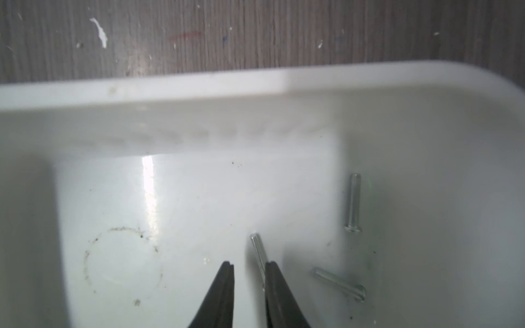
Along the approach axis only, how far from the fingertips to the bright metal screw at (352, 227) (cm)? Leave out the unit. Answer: 2.4
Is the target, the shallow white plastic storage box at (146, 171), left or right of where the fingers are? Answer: left
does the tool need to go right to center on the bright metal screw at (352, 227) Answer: yes
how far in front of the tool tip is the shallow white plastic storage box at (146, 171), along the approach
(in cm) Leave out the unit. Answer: 3.1
